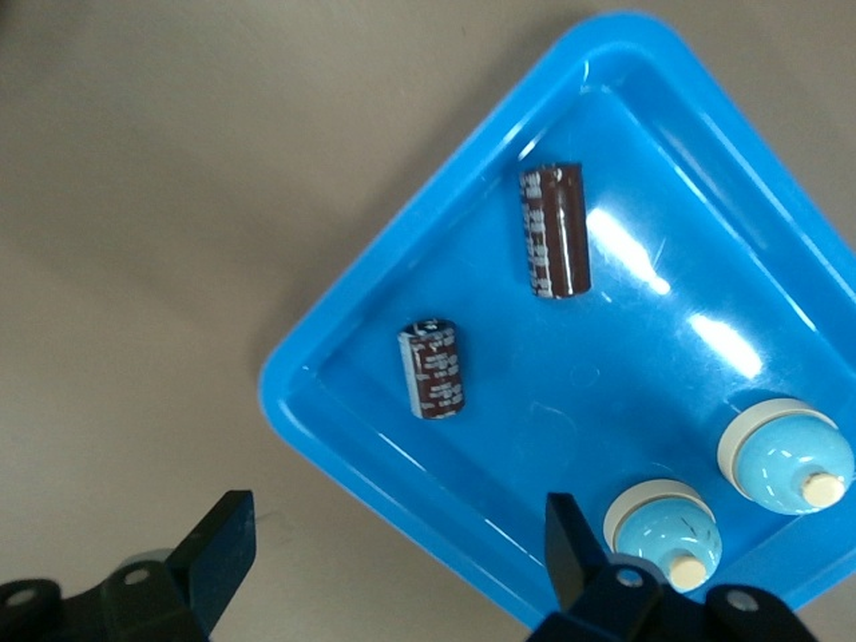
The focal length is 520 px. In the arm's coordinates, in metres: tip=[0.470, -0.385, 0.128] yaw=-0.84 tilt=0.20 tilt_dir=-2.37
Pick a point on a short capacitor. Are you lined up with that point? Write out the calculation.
Short capacitor: at (432, 369)
Going straight down, the gripper lands at: (409, 388)
Offset right in the picture ~ 0.012 m
Offset up in the picture ~ 0.011 m
Picture right, in the arm's axes = (cos(yaw), sin(yaw)) = (cos(-0.84), sin(-0.84)) = (0.667, -0.745)
Picture up, in the arm's axes = (-sin(yaw), cos(yaw)) = (0.745, 0.667)
Move = offset right * picture right + offset up * picture up = 0.012 * (0.667, -0.745) + 0.011 * (0.745, 0.667) = (0.016, -0.002) m
Target = tip + move = (0.470, -0.385) + (0.016, -0.002) = (0.486, -0.387) m
Distance to move = sqrt(0.016**2 + (-0.002)**2) = 0.016 m
Lined up (within 0.02 m)? 0.016 < 0.02, so yes
